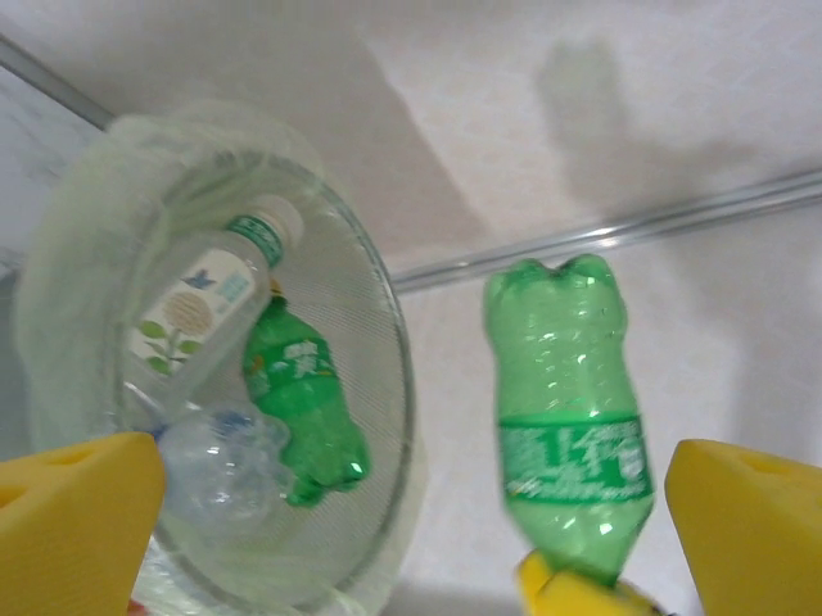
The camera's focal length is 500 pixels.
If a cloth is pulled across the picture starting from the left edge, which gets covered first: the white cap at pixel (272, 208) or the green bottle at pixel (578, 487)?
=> the white cap
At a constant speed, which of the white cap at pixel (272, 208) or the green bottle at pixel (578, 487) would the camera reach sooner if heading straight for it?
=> the green bottle
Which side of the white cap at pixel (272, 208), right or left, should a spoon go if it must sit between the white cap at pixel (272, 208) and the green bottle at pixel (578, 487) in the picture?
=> right
